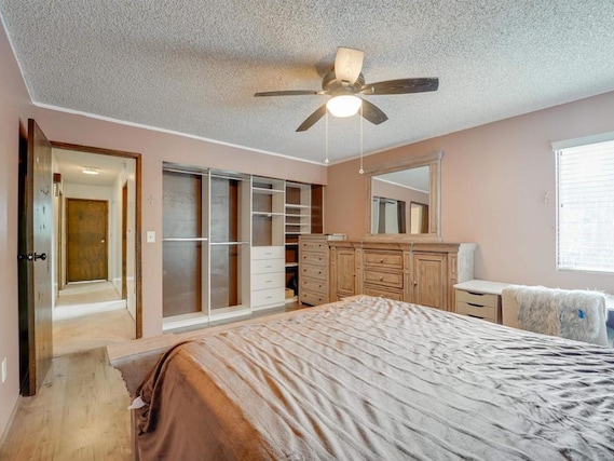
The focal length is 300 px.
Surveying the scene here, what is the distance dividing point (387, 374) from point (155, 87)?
2.71 m

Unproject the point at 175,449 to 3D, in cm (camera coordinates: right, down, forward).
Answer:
(-45, 74, 103)

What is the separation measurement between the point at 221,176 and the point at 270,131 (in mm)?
1226

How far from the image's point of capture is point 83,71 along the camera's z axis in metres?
2.29

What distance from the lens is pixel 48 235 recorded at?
9.27ft

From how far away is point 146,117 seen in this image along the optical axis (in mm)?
3177

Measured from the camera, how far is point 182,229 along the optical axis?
415 centimetres

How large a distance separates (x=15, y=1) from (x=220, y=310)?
3.66 metres

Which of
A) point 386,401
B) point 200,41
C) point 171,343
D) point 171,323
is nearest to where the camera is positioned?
point 386,401

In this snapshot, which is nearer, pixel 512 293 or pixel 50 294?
pixel 512 293

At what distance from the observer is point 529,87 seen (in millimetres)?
2361

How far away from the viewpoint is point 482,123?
314cm

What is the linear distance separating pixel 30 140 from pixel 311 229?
3.75m

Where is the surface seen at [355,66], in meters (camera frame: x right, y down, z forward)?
(0.30, -1.01, 1.82)

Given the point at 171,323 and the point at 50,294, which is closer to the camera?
the point at 50,294

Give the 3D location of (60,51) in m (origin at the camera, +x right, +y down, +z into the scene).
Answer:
(-1.62, -1.18, 2.04)

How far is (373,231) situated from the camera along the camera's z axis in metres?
4.29

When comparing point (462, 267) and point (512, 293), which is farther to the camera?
point (462, 267)

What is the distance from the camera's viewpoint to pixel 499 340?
138cm

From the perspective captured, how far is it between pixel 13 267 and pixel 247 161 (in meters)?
2.74

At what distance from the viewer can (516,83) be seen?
230 centimetres

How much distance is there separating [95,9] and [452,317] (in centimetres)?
265

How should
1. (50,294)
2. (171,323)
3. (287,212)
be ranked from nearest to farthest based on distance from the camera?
(50,294) → (171,323) → (287,212)
